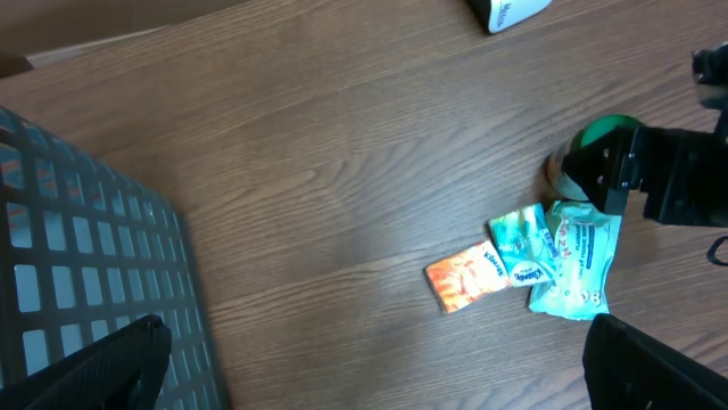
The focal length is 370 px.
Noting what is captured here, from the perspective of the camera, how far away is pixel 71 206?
245 mm

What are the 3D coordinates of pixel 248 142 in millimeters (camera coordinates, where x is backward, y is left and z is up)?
(-457, 145, 78)

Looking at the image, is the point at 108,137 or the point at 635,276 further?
the point at 108,137

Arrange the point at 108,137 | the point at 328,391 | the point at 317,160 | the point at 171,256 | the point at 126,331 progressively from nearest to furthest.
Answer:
the point at 126,331 < the point at 171,256 < the point at 328,391 < the point at 317,160 < the point at 108,137

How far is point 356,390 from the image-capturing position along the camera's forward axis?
0.397 m

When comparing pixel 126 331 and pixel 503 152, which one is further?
pixel 503 152

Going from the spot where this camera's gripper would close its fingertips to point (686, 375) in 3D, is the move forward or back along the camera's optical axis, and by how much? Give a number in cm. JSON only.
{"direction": "back", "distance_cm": 3.3}

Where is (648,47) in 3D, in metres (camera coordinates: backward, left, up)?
(-0.428, -0.332, 0.186)

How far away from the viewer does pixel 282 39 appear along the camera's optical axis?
1.566ft

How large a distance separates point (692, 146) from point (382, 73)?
0.314 m

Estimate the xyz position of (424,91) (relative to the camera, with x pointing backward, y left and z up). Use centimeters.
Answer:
(-44.6, -7.2, 13.8)

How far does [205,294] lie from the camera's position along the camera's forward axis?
0.431 m

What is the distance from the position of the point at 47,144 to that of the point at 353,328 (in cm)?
31.2

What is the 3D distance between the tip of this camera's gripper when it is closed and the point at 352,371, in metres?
0.339

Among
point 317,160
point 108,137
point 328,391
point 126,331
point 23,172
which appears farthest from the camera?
point 108,137

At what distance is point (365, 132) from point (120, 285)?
0.291 metres

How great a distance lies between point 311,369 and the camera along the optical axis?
40.5 cm

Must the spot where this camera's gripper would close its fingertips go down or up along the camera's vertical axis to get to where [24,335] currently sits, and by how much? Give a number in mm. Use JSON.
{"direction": "down", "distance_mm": 31}

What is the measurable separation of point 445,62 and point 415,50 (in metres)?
0.039

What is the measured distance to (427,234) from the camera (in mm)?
417

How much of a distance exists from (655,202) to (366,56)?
342 millimetres

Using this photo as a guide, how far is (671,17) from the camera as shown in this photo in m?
0.431

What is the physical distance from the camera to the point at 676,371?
0.063 m

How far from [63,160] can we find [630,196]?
523 mm

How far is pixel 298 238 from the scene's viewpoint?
16.96 inches

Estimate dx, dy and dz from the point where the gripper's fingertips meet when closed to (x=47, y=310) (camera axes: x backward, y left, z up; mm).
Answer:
(-105, 173, -23)

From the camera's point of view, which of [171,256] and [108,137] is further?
[108,137]
